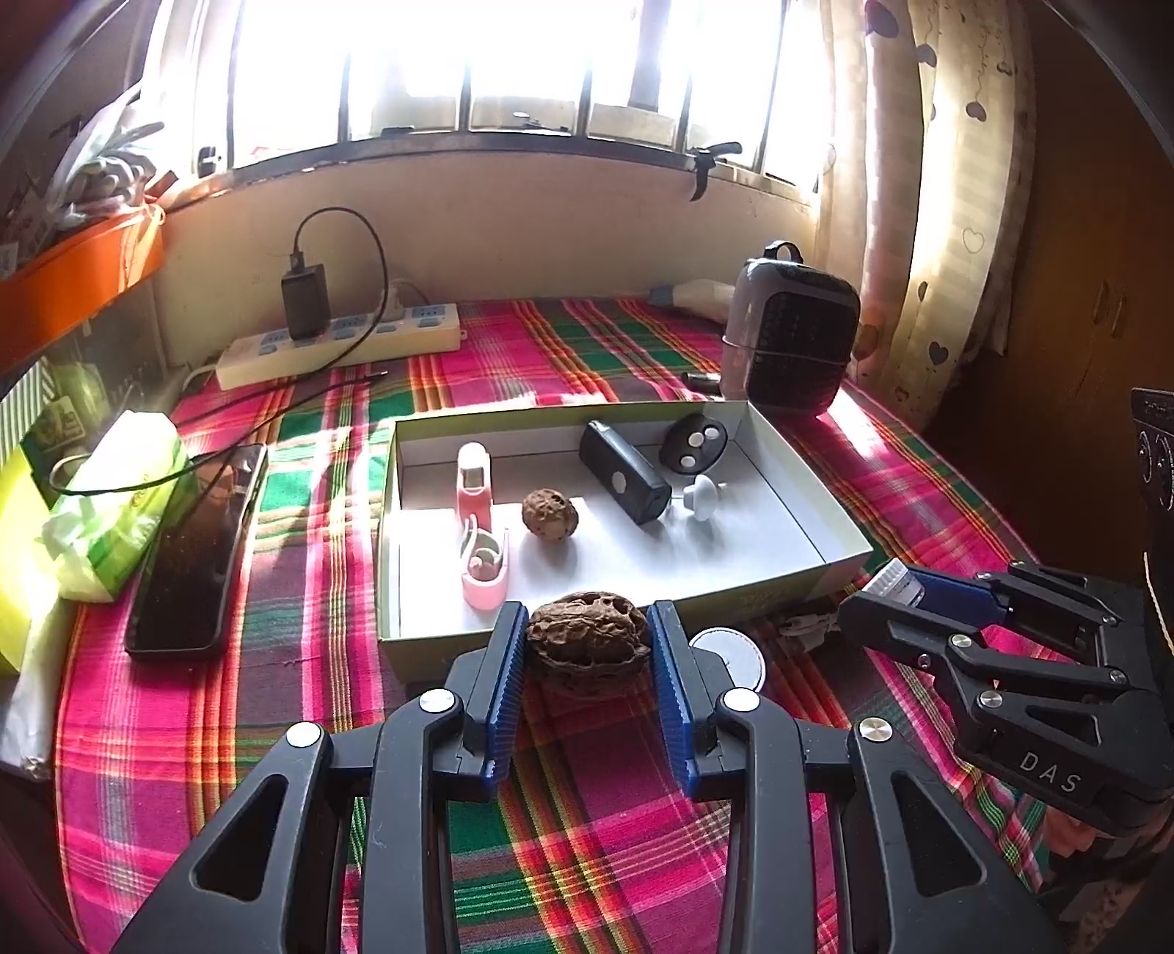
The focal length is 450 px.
Operator: Tell me the width of the walnut at (548,514) in the real world. Answer in centimetres.
Robot: 3.0 cm
Operator: Which sits further from the lens, the shallow white box at (776,544) or the walnut at (548,514)?
Robot: the shallow white box
